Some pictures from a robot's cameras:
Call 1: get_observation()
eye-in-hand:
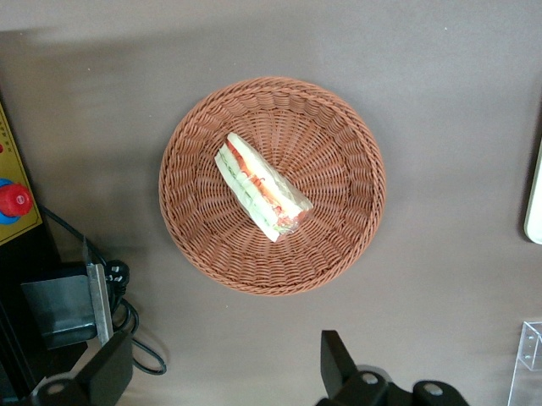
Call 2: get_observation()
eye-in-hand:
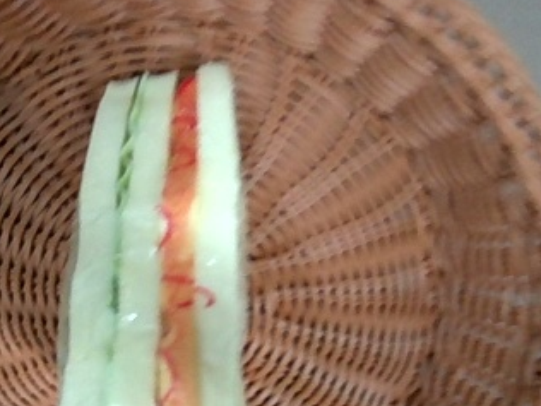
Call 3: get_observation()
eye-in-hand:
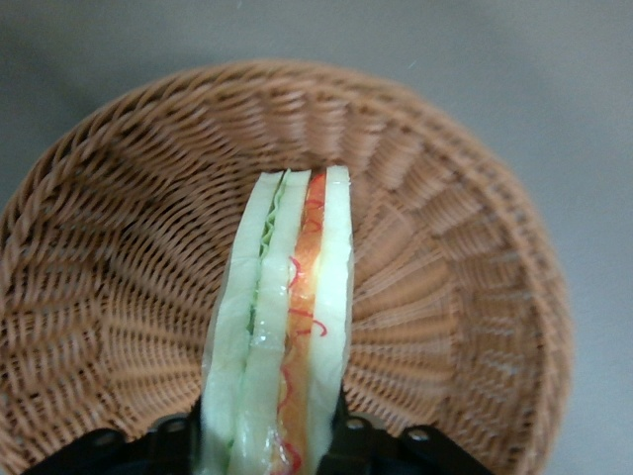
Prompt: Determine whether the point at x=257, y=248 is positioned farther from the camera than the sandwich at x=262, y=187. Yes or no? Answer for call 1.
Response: Yes.

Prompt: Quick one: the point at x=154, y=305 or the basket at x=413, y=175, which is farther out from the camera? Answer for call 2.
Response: Looks like the basket at x=413, y=175.

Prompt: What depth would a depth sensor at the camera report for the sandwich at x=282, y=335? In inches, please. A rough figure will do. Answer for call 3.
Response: Its depth is about 6 inches.

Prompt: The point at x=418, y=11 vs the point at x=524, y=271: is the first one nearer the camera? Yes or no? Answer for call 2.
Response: Yes.

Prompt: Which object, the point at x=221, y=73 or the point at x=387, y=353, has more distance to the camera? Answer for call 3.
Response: The point at x=387, y=353 is further away.

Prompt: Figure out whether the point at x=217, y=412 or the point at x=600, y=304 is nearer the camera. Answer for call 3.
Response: Looks like the point at x=217, y=412.

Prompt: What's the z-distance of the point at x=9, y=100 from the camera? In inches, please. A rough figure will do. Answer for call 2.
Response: I'd say 10 inches.

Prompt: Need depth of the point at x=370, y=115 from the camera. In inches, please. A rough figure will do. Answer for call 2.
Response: It's about 10 inches away.

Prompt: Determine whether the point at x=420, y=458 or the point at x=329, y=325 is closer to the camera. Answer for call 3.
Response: The point at x=420, y=458 sits closer.

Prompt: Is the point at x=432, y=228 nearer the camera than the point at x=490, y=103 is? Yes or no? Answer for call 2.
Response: No.

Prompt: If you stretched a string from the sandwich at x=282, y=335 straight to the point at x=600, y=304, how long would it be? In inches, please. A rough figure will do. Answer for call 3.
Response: Straight line: 9 inches.

